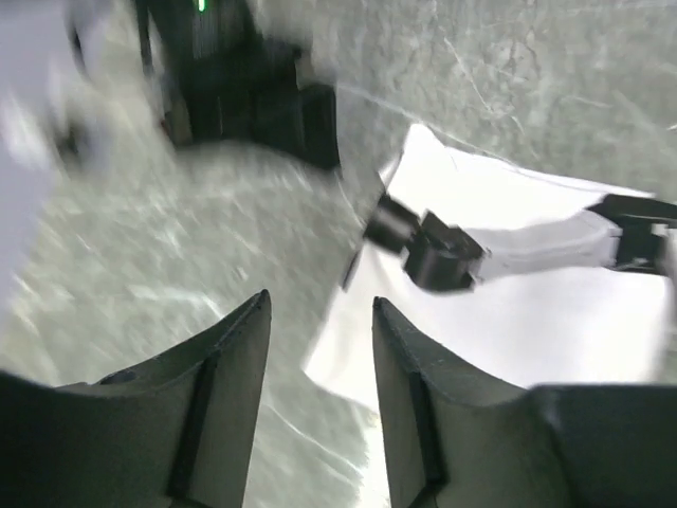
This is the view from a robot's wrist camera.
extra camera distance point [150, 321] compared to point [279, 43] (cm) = 18
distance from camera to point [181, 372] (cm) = 8
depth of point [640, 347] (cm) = 26
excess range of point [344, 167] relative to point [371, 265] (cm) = 9
